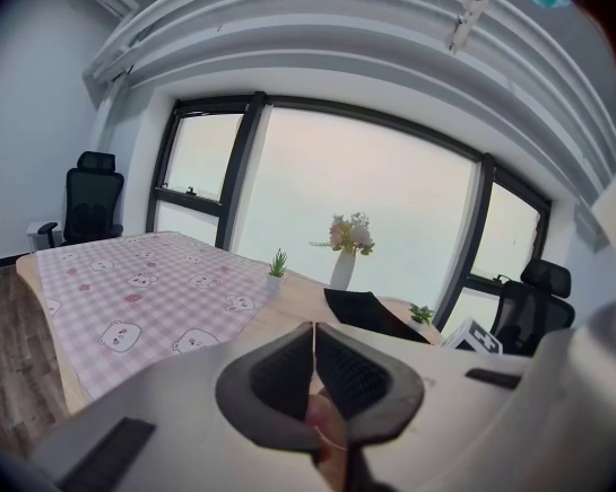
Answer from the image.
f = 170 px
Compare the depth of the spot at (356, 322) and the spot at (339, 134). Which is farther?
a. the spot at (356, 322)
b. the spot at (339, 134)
b
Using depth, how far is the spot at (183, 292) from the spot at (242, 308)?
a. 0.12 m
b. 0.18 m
b
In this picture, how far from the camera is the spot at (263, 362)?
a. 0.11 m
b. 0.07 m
b
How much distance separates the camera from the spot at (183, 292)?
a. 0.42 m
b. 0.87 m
a
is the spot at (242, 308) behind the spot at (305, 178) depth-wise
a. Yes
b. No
b
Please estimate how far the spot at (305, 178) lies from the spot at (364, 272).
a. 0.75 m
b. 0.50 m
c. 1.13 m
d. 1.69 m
a
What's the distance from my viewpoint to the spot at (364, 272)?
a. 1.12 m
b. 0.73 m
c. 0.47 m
a
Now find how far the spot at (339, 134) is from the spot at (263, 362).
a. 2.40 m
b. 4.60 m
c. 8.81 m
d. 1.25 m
d
